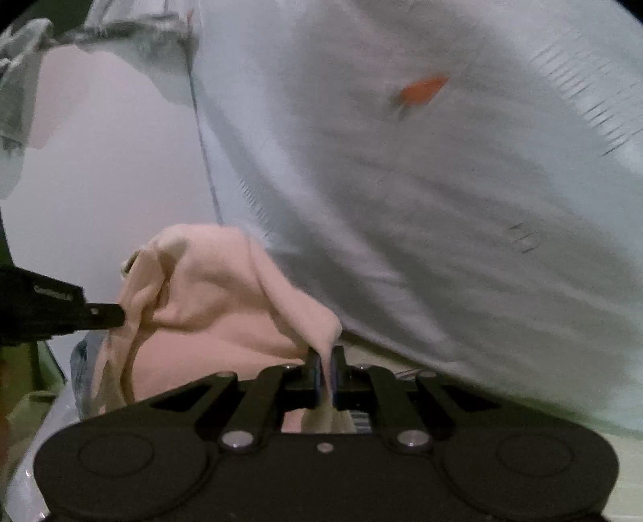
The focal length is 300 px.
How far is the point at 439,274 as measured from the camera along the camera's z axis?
1.082 feet

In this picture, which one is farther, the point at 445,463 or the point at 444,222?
the point at 444,222

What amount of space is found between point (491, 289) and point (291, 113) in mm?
338

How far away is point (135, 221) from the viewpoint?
414mm

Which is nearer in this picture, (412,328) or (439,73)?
(439,73)

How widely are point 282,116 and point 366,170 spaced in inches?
6.06

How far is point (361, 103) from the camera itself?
0.984 feet

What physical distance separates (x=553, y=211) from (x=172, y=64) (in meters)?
0.638

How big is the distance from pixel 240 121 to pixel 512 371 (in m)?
0.539

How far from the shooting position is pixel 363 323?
44.5 cm

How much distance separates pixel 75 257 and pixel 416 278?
19.33 inches

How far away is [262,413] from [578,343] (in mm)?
343

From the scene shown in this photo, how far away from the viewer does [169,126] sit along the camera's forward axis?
43.4cm

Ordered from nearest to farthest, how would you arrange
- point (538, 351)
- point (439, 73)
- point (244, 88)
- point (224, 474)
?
point (224, 474)
point (439, 73)
point (538, 351)
point (244, 88)

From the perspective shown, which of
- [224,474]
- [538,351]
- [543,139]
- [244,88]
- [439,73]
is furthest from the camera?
[244,88]

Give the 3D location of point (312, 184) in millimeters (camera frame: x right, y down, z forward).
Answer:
(-20, -127, 394)

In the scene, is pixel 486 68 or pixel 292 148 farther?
pixel 292 148

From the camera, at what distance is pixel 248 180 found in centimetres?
46.9

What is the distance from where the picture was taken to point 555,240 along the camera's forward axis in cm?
22.6

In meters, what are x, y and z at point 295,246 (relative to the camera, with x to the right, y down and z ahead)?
(-0.050, -0.048, 0.465)

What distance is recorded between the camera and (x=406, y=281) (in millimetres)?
366

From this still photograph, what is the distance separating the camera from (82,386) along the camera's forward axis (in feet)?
0.775

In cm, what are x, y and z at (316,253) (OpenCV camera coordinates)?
(-1.6, -3.6, 44.3)
